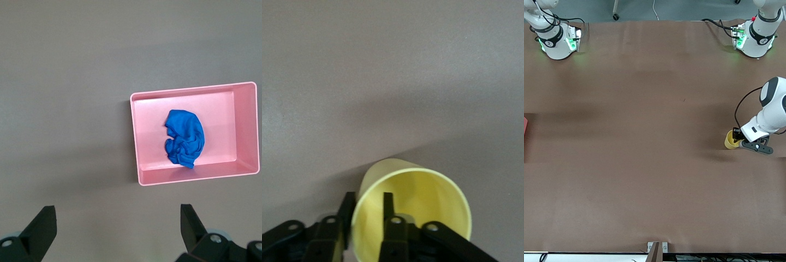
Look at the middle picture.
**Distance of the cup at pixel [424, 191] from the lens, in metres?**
0.19 metres

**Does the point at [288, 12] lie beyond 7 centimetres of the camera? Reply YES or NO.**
YES

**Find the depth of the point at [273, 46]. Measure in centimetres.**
18 centimetres

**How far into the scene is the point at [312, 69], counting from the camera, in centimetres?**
19 centimetres

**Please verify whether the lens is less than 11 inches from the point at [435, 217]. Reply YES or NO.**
YES

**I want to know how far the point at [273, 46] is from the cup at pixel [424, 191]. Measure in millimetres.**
185 millimetres

